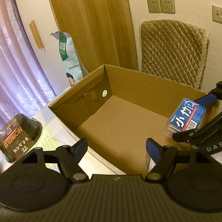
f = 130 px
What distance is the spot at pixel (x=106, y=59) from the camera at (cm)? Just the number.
68.8

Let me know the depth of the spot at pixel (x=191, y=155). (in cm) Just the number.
7.3

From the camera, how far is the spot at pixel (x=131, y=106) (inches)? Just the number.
15.9

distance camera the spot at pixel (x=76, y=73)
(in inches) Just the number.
15.6

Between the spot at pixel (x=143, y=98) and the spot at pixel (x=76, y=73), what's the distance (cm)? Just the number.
22.7

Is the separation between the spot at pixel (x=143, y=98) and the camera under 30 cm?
No

